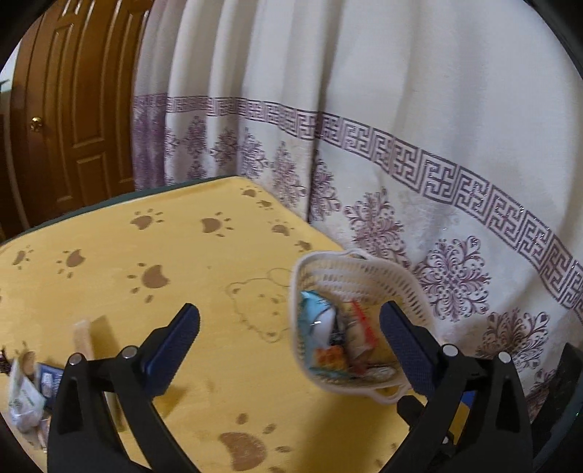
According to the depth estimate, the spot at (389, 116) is 24.4 cm from the camera.
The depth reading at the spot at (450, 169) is 18.8 cm.
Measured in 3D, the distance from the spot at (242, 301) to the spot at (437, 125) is 30.5 cm.
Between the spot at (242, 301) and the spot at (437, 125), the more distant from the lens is the spot at (242, 301).
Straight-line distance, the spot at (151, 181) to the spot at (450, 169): 93.1 cm.
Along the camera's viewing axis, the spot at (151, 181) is 75.1 cm out.
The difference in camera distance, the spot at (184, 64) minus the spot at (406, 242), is 17.3 cm.
